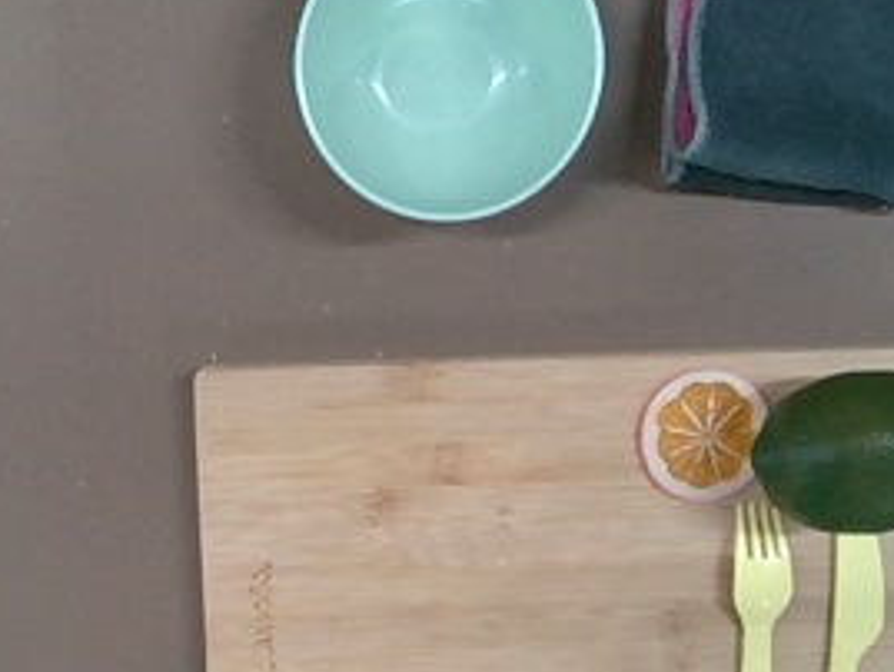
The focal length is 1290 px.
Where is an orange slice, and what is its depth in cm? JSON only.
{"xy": [699, 424], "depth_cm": 55.8}
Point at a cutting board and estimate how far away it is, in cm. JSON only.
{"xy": [470, 630], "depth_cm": 58.1}
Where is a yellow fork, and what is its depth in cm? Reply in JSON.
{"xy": [759, 530], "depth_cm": 56.4}
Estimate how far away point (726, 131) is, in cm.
52.2
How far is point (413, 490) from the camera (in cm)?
57.0
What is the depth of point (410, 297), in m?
0.57
